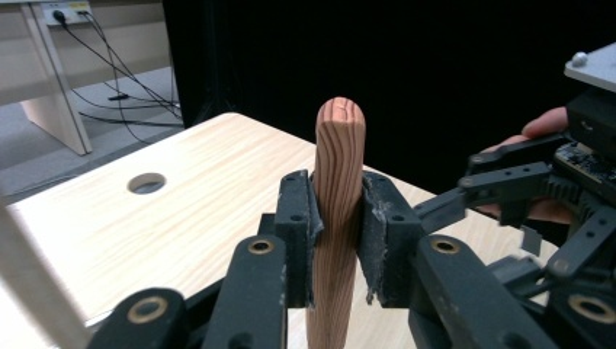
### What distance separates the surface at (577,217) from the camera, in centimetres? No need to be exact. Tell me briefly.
The surface at (577,217) appears at a camera distance of 18 centimetres.

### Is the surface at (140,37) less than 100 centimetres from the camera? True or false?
false

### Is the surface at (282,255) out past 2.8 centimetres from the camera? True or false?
true

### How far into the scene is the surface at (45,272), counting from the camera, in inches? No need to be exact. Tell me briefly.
The surface at (45,272) is at a depth of 6 inches.

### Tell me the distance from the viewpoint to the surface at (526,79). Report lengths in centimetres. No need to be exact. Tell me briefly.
Along the camera's viewing axis, the surface at (526,79) is 82 centimetres out.

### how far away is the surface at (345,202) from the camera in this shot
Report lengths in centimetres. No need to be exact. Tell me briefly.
Looking through the camera, the surface at (345,202) is about 9 centimetres away.

